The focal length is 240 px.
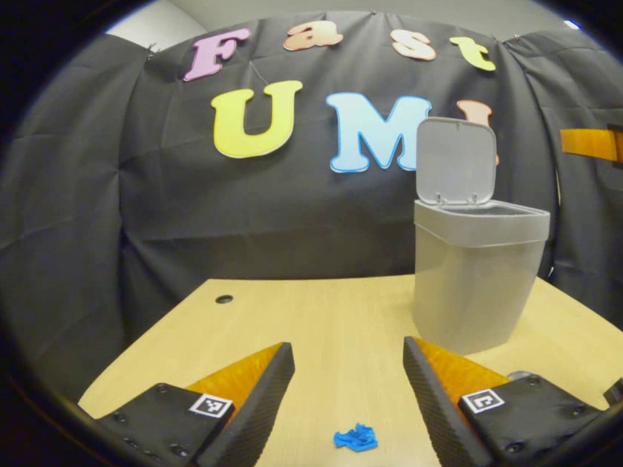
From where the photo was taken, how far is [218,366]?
1.327 feet

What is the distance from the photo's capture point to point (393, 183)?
75.4 cm

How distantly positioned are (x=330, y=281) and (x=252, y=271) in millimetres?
296

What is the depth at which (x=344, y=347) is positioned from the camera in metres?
0.453

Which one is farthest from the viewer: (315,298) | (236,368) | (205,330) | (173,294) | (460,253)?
(173,294)

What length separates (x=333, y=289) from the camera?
0.738m

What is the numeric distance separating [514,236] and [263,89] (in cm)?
94.0

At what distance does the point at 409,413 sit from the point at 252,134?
967mm

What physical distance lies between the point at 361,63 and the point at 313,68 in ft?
0.644

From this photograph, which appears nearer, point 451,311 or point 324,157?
point 451,311

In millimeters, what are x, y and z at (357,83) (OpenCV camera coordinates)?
(152, -654, 726)

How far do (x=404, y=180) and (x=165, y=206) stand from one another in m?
0.920

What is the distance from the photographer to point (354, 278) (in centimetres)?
79.5

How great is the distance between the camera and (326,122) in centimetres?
74.3

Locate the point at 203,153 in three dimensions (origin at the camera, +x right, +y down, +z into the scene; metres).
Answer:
(-0.415, -0.339, 0.782)

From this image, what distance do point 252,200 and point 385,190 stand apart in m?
0.458

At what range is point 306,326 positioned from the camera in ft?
1.796

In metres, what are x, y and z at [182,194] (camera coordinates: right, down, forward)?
(-0.507, -0.173, 0.817)

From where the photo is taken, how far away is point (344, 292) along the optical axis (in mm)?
712

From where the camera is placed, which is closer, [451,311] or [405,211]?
[451,311]

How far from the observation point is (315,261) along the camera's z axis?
83.0 centimetres

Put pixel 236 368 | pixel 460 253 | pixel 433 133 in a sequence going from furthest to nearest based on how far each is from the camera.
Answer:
pixel 433 133
pixel 460 253
pixel 236 368

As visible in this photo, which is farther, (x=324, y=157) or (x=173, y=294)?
(x=173, y=294)
